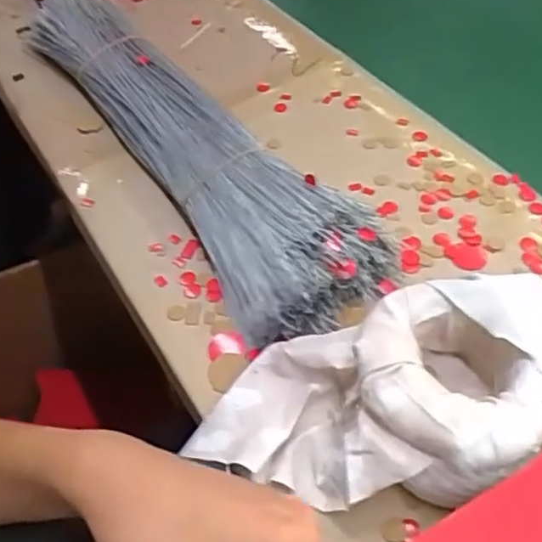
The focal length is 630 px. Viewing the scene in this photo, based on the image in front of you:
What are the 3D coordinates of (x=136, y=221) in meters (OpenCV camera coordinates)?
(-0.118, -0.043, 0.550)

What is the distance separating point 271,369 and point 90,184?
0.903 feet

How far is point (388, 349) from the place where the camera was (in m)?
0.382

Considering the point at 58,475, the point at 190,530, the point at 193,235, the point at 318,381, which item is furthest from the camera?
the point at 193,235

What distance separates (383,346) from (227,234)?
0.523 ft

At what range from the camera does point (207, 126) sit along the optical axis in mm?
559

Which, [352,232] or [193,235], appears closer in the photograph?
[352,232]

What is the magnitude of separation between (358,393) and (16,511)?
0.654 ft

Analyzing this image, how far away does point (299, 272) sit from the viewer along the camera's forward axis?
45.8cm

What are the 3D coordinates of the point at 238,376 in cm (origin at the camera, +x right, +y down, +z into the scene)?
(-2.3, 7.3, 43.9)

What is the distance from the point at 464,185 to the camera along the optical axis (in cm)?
55.0

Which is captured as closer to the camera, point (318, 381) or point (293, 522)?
point (293, 522)

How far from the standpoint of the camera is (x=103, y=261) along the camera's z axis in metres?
0.516

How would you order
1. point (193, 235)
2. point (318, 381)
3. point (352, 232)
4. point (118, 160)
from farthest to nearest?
1. point (118, 160)
2. point (193, 235)
3. point (352, 232)
4. point (318, 381)

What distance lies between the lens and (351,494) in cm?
36.5

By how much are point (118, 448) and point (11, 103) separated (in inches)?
20.48

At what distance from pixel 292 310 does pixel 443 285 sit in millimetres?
104

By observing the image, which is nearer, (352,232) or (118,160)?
(352,232)

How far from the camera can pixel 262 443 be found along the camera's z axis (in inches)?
15.32

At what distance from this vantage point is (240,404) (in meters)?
0.423

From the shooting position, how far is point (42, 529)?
1.042ft

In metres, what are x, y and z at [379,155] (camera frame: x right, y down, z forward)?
(0.101, -0.108, 0.589)

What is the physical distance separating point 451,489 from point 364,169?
1.005 ft
